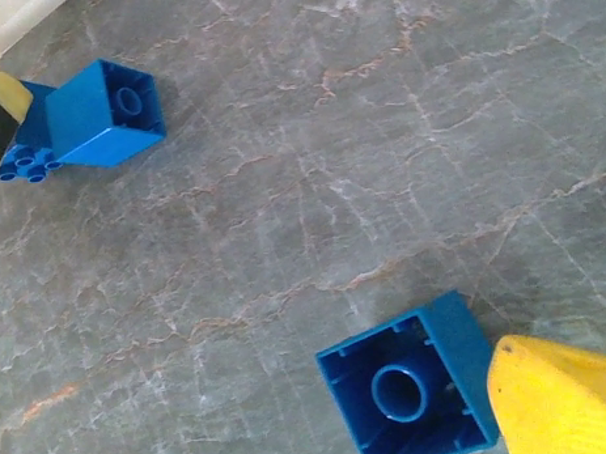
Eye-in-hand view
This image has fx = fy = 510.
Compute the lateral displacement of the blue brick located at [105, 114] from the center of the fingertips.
Left 0.051 m.

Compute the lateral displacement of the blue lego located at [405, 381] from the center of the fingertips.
Right 0.044 m.

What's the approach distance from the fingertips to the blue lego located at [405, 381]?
0.025 m.

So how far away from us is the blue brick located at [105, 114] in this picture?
0.206 m.

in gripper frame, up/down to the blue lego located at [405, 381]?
Down 0.034 m.

